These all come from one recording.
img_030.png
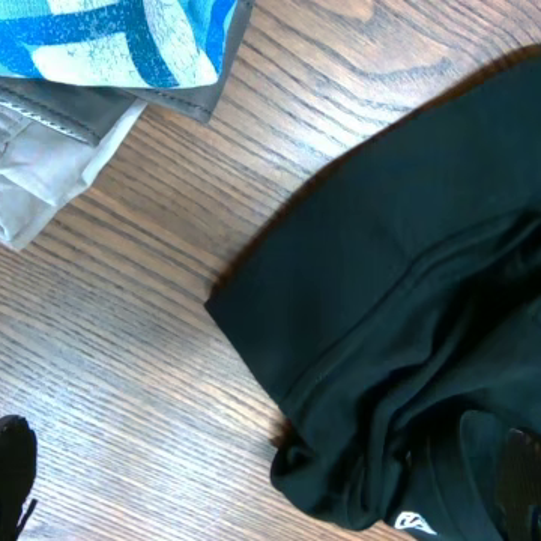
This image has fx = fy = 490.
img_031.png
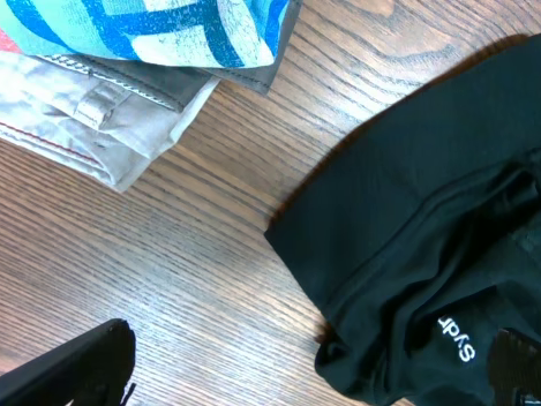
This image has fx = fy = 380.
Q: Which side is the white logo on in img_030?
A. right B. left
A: A.
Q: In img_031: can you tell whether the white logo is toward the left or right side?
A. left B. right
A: B.
